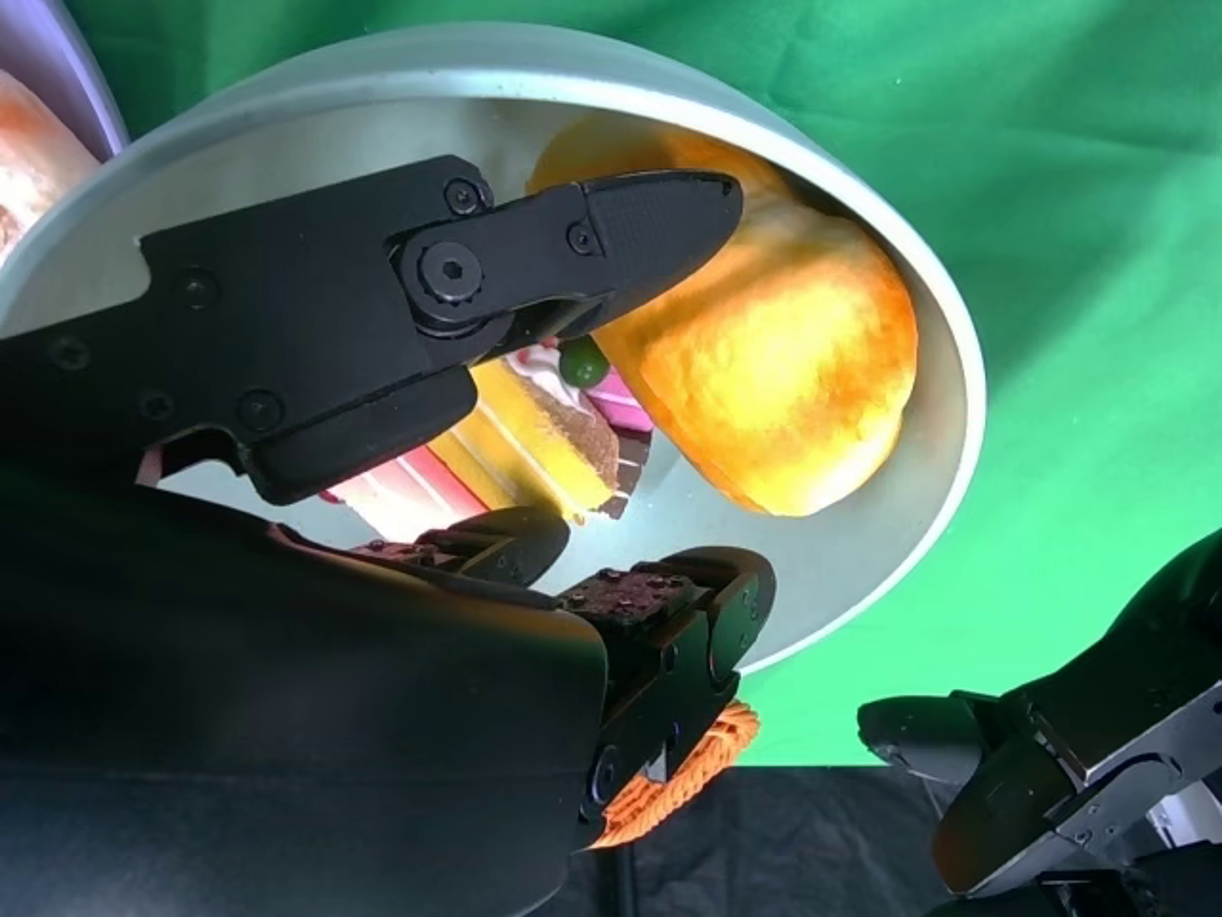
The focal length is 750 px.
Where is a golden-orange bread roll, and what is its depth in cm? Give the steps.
Position in the image: (774, 363)
Endpoints: (625, 381), (821, 214)
Apparent size = sqrt((821 - 625)**2 + (381 - 214)**2) = 257 px
Real size ~ 4.6 cm
Depth = focal length * real size / apparent size = 750 * 4.6 / 257 = 13.4 cm
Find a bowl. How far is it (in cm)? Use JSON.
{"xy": [482, 94], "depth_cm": 9.3}
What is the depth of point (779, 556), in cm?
22.3
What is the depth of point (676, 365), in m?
0.127
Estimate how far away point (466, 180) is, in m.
0.082
